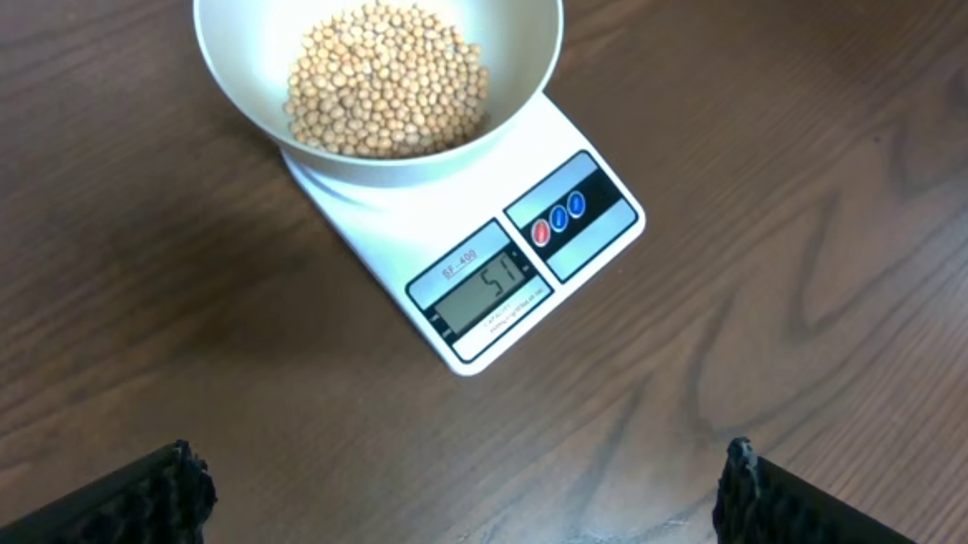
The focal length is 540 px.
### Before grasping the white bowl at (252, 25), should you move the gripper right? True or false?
false

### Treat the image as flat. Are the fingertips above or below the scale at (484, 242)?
The fingertips appear below the scale at (484, 242) in the image.

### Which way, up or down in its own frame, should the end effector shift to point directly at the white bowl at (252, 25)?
You'd move up.

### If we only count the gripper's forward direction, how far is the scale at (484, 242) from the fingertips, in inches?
Around 8 inches to go.

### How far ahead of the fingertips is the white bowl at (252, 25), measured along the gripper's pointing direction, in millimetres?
230 millimetres more.

